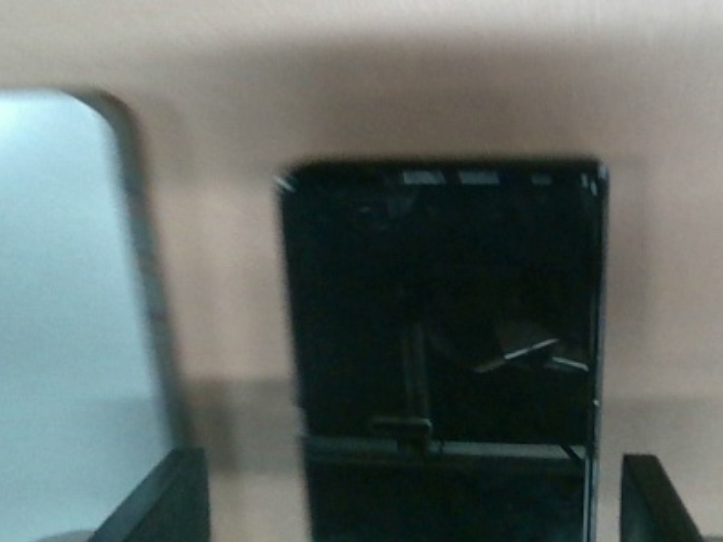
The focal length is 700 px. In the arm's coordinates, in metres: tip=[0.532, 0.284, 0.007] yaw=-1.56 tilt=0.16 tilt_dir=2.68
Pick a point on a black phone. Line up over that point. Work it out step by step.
Black phone: at (441, 376)
Spot straight below the gripper: (422, 470)
Gap right in the image ≈ 0.006 m
Gap up in the image ≈ 0.027 m
Image right, in the arm's axes = (cos(yaw), sin(yaw)) = (cos(-1.56), sin(-1.56)) = (0.011, -1.000)
Image up, in the arm's axes = (-sin(yaw), cos(yaw)) = (1.000, 0.011)
Move = gap right × image right + gap up × image up = 0.006 × (0.011, -1.000) + 0.027 × (1.000, 0.011) = (0.027, -0.006) m
New position = tip + move = (0.532, 0.284) + (0.027, -0.006) = (0.559, 0.278) m
Length of the move = √(0.027² + (-0.006)²) = 0.028 m
Lined up before the move (within 0.02 m)? 0.028 ≥ 0.02, so no
